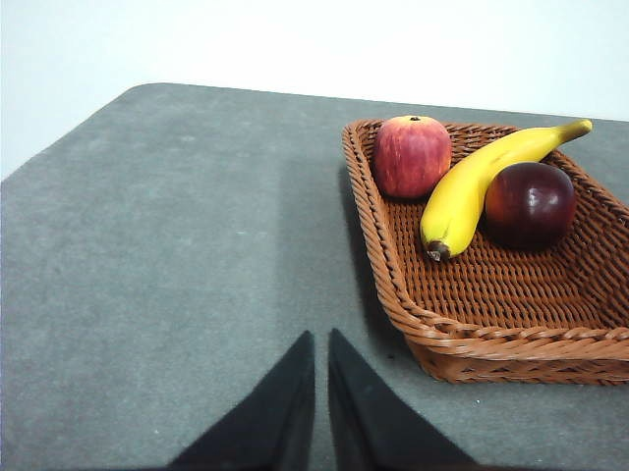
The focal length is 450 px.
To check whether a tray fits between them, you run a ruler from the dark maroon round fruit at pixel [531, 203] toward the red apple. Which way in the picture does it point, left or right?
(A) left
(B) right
(A) left
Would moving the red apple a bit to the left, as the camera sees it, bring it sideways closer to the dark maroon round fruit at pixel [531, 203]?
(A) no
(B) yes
(A) no
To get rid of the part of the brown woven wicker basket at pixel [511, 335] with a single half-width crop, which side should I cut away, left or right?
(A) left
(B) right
(B) right
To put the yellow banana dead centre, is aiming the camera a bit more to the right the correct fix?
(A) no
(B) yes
(B) yes
